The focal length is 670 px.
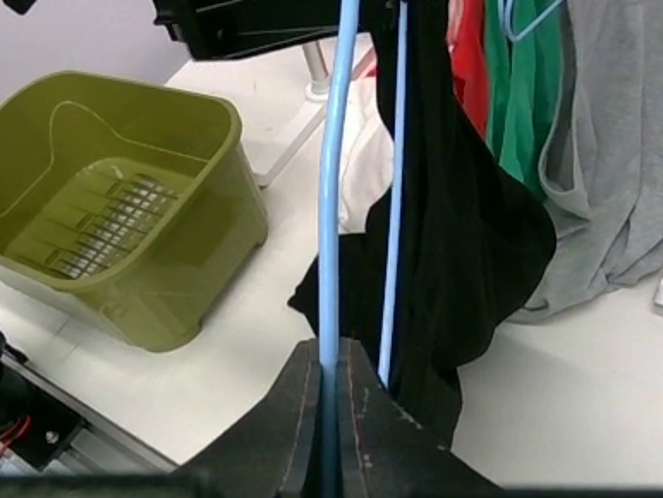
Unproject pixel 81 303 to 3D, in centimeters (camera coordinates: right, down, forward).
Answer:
(-24.7, 5.4, 66.1)

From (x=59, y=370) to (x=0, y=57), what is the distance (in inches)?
18.36

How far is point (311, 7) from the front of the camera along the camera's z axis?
0.28m

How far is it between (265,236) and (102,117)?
0.994 feet

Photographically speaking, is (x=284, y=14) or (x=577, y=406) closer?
(x=284, y=14)

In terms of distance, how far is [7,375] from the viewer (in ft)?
2.33

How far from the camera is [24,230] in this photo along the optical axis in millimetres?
923

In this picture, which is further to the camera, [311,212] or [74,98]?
[74,98]

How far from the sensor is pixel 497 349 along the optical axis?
655mm

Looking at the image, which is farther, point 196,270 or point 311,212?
point 311,212

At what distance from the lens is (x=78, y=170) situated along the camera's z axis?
971 millimetres

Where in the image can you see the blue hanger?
[340, 110]

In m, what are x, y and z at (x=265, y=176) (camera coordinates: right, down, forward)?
(-0.087, -0.095, 0.885)

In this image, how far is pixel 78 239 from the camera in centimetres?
89.7

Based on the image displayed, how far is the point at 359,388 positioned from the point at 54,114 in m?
0.92

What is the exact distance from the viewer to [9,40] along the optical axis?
0.95 metres

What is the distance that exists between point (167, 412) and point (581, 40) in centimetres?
53.3

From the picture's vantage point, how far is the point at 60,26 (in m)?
1.01
